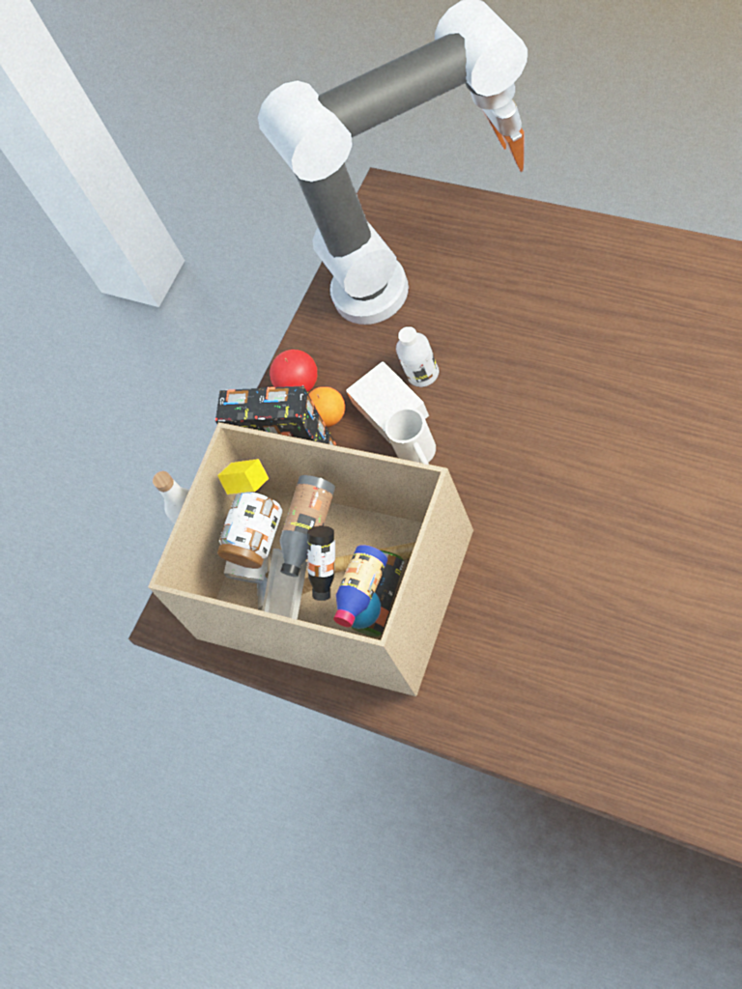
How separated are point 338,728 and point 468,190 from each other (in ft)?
3.99

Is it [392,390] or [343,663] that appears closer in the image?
[343,663]

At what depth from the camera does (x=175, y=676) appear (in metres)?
3.38

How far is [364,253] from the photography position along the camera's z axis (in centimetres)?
251.8

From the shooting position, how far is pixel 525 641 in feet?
7.59

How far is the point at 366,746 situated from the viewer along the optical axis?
3.19m

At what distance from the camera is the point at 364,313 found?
2.64 metres

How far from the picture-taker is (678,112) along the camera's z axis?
3773mm

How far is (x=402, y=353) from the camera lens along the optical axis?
250.5 cm

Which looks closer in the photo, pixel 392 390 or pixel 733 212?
pixel 392 390

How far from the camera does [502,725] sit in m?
2.26

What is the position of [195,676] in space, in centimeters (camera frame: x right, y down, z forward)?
(-40.5, 42.1, 337.2)

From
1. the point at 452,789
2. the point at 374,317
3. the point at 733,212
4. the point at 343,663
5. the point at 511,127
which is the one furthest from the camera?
the point at 733,212

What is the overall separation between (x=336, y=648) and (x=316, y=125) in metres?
0.80

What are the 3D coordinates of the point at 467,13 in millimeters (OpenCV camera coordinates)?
(155, -777, 2353)

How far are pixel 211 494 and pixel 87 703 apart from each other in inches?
47.21

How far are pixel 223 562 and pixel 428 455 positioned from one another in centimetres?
39.4
